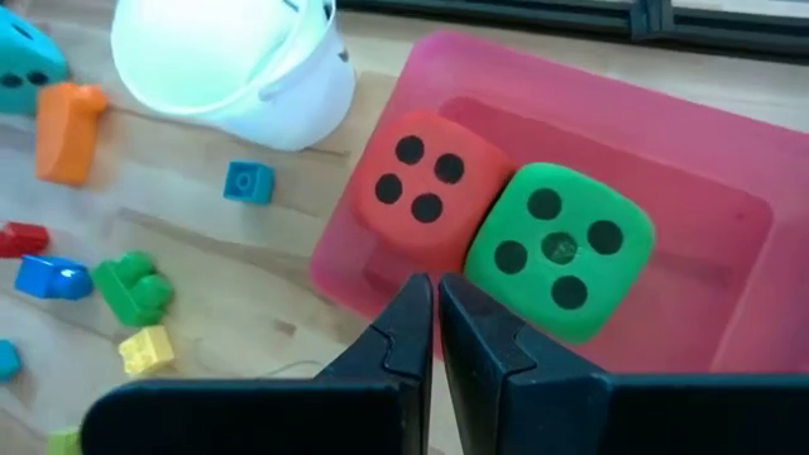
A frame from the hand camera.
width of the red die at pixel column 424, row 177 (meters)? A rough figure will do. Around 0.08 m, I'd say.
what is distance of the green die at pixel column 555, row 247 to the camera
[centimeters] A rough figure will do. Maybe 21 cm.
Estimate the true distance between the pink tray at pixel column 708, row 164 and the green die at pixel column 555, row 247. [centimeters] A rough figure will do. They're about 14 cm apart.
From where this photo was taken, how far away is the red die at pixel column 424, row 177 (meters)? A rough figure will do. That's 0.23 m.
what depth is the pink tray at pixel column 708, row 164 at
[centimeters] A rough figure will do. That's 26 cm.
